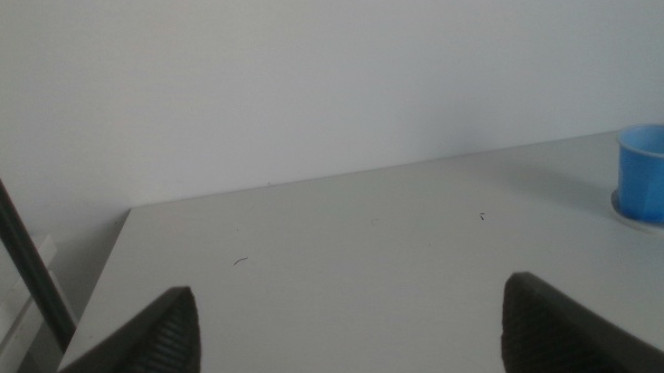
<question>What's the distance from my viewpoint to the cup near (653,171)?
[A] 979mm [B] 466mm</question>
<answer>B</answer>
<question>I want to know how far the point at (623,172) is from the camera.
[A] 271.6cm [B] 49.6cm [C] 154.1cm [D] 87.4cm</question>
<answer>B</answer>
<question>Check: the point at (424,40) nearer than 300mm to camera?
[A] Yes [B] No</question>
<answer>B</answer>
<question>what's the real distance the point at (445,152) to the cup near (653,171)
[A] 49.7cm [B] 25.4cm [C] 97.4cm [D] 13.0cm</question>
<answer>B</answer>
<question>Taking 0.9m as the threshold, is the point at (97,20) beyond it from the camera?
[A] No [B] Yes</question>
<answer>A</answer>
